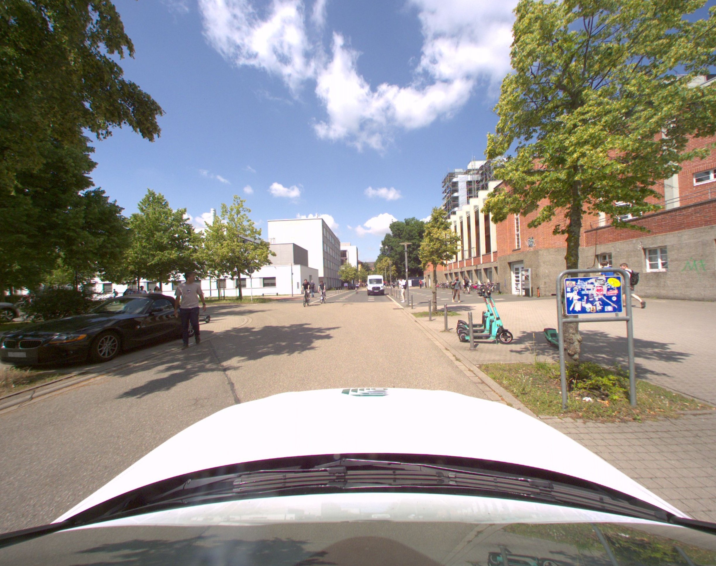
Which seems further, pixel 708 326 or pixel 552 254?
pixel 552 254

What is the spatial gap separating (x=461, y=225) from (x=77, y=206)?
143ft

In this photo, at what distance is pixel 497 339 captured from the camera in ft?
22.1

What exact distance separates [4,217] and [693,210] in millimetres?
26790

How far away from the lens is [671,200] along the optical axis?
14.8 m

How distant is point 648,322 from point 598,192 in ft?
19.8

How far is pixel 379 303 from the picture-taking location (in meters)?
20.1

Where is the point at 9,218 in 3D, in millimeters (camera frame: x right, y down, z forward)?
(-12504, -2285, 10306)

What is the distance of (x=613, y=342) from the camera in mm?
5873

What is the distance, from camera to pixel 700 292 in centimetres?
1168

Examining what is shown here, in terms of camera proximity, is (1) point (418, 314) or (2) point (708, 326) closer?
(2) point (708, 326)

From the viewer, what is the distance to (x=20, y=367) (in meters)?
4.88

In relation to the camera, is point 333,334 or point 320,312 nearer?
point 333,334

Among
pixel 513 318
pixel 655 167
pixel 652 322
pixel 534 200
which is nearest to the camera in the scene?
pixel 655 167

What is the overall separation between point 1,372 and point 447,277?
50405mm

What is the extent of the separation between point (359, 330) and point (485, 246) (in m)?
28.5

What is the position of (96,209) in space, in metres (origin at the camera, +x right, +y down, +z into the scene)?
(-11.17, -3.12, 12.24)

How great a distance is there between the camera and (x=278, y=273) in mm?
43623

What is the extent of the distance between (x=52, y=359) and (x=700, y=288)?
20968 mm

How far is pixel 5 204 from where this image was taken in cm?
1109

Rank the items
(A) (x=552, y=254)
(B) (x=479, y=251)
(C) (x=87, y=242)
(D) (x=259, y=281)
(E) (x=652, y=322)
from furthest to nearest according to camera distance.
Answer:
(D) (x=259, y=281)
(B) (x=479, y=251)
(A) (x=552, y=254)
(C) (x=87, y=242)
(E) (x=652, y=322)

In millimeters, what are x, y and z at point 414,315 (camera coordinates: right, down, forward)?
(2491, 1401, 12483)

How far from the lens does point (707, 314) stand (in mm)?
8465
